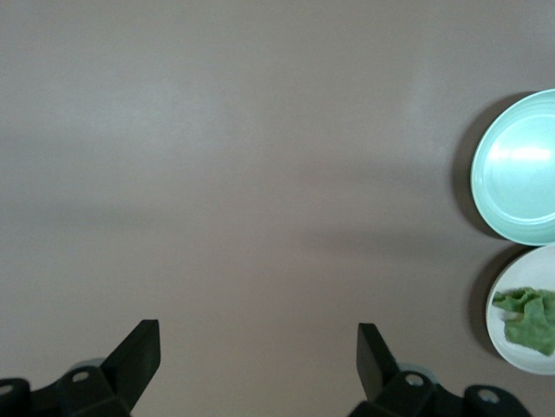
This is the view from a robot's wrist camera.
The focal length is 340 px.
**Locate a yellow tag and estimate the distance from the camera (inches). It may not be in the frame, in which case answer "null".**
null

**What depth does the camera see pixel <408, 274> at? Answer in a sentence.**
In camera coordinates, pixel <408, 274> has a depth of 18.9 inches.

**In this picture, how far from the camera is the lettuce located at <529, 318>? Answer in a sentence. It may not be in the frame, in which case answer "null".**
The camera depth at the lettuce located at <529, 318> is 18.4 inches.

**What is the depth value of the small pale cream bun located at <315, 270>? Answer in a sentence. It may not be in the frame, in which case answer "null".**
null

